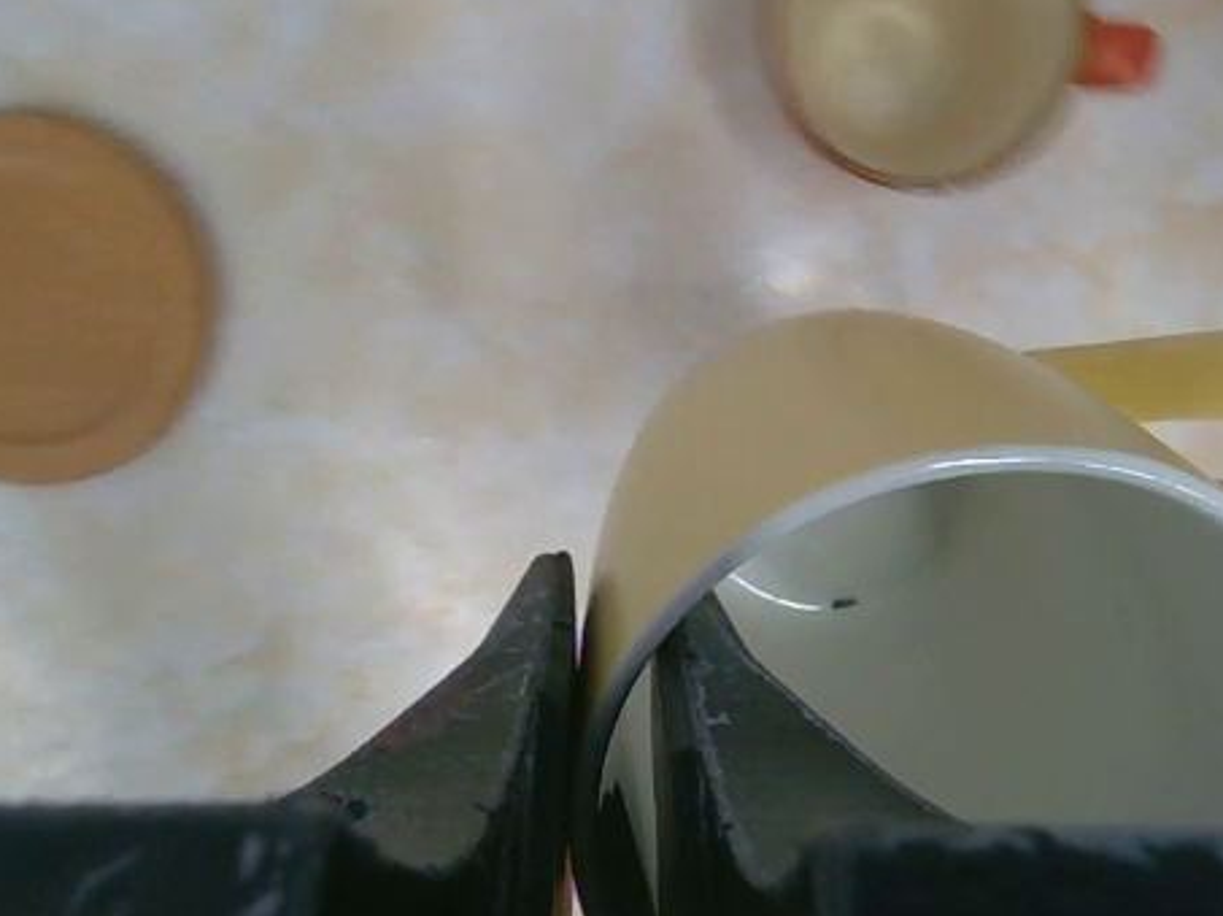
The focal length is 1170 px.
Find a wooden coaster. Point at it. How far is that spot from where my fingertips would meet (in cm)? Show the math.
Where the fingertips would meet: pixel (623, 575), depth ≈ 14.9 cm
Wooden coaster: pixel (28, 249), depth ≈ 28.5 cm
Ahead = object depth − fingertip depth = 28.5 − 14.9 = 13.6 cm
Right of the fingertips ≈ -15.0 cm
Down from the fingertips ≈ -6.1 cm
Distance = √(ahead² + right² + down²) = √(13.6² + (-15.0)² + (-6.1)²) = 21.1 cm
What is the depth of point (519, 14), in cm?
28.6
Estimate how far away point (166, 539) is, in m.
0.298
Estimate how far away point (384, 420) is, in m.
0.296
